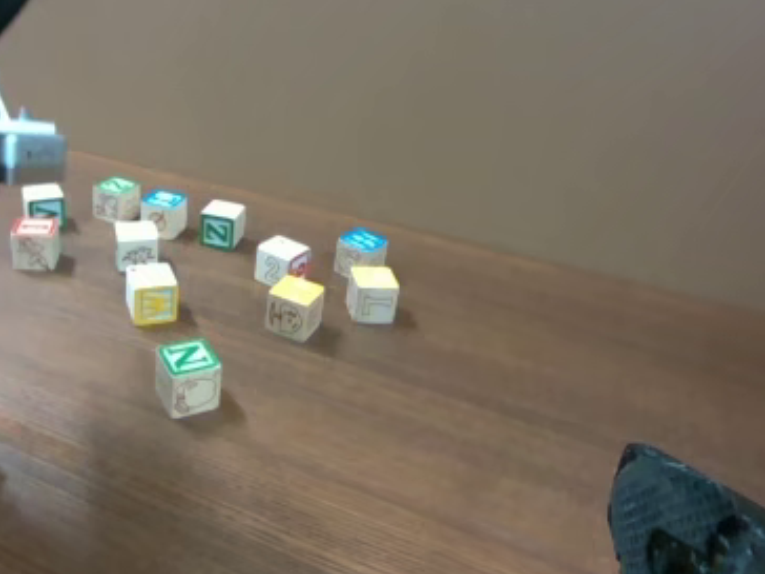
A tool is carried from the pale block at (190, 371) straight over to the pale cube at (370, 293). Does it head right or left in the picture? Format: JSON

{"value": "right"}

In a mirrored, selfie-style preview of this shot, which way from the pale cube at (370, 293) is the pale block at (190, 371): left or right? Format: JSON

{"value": "right"}

